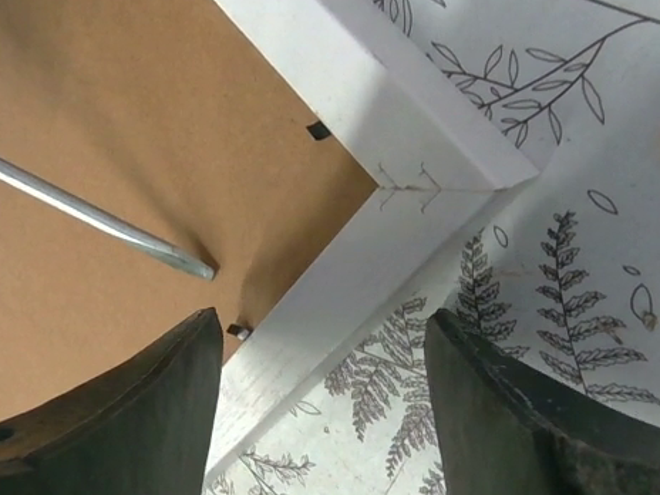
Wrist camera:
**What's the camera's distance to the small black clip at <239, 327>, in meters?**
0.159 m

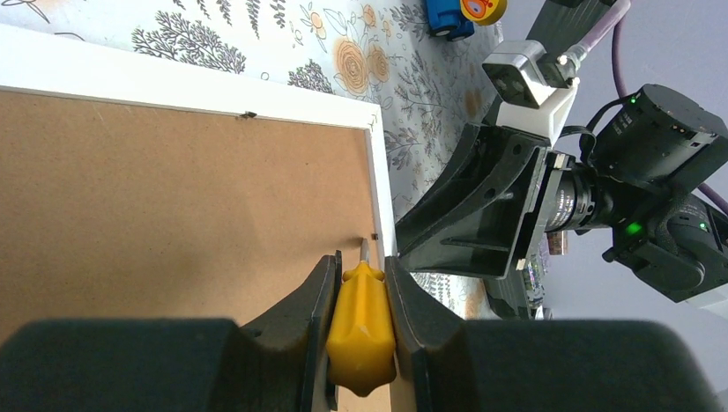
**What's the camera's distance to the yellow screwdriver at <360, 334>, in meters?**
0.087 m

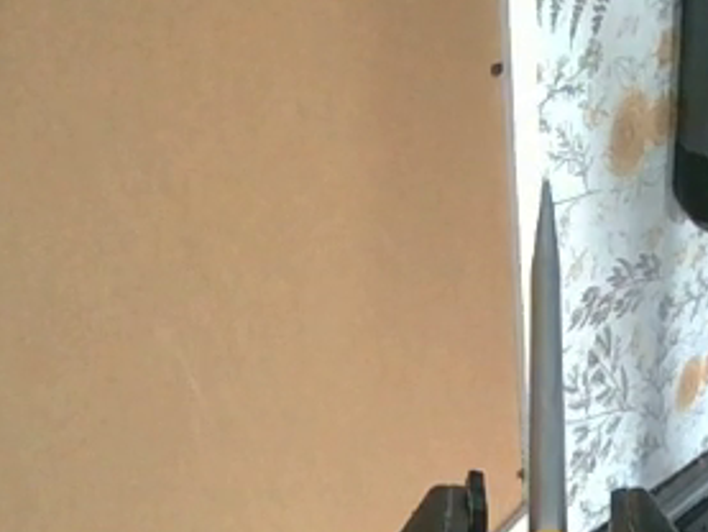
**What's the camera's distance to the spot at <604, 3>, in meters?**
0.514 m

